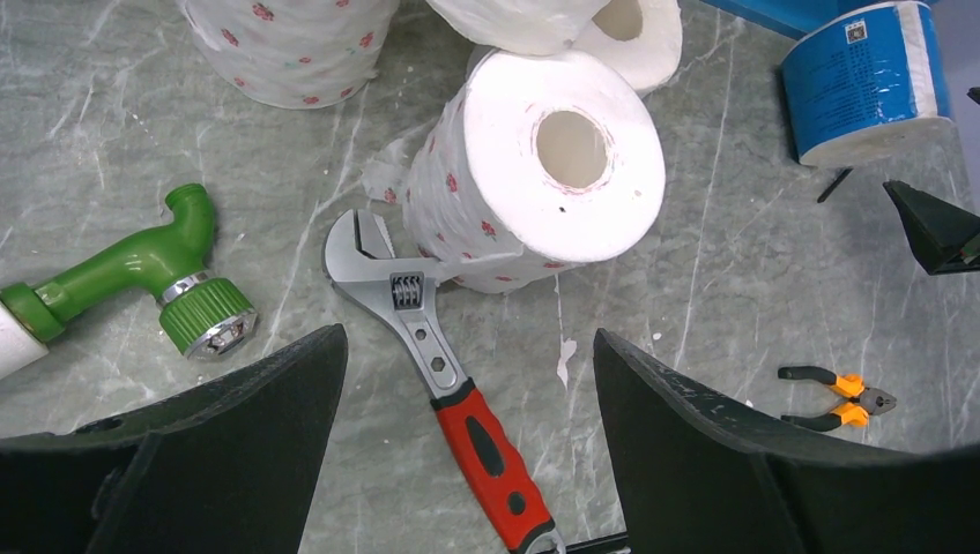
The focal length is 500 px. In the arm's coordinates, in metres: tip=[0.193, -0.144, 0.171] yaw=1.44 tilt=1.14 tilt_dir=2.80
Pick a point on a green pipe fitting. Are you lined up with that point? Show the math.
Green pipe fitting: pixel (154, 260)
Where the gripper would land if it went straight down: (362, 360)
Error right in the image ≈ -0.107 m
Error up in the image ≈ 0.042 m
Image right, in the arm's axes = (cos(yaw), sin(yaw)) = (cos(1.44), sin(1.44)) = (0.130, 0.991)
Image up, in the arm's axes = (-sin(yaw), cos(yaw)) = (-0.991, 0.130)
Move = error right * image right + error up * image up = -0.107 * (0.130, 0.991) + 0.042 * (-0.991, 0.130) = (-0.056, -0.101) m
Goal = tip + move = (0.193, -0.144) + (-0.056, -0.101) = (0.137, -0.245) m
Length of the move = sqrt((-0.056)^2 + (-0.101)^2) = 0.115 m
Lined up (within 0.02 m)? 0.115 >= 0.02, so no
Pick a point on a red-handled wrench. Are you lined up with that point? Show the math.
Red-handled wrench: pixel (390, 283)
Where the gripper would land if it went straight down: (362, 360)
Error right in the image ≈ 0.010 m
Error up in the image ≈ 0.045 m
Image right, in the arm's axes = (cos(yaw), sin(yaw)) = (cos(1.44), sin(1.44)) = (0.130, 0.991)
Image up, in the arm's axes = (-sin(yaw), cos(yaw)) = (-0.991, 0.130)
Move = error right * image right + error up * image up = 0.010 * (0.130, 0.991) + 0.045 * (-0.991, 0.130) = (-0.043, 0.016) m
Goal = tip + move = (0.193, -0.144) + (-0.043, 0.016) = (0.150, -0.128) m
Length of the move = sqrt((-0.043)^2 + 0.016^2) = 0.046 m
Lined up (within 0.02 m)? 0.046 >= 0.02, so no
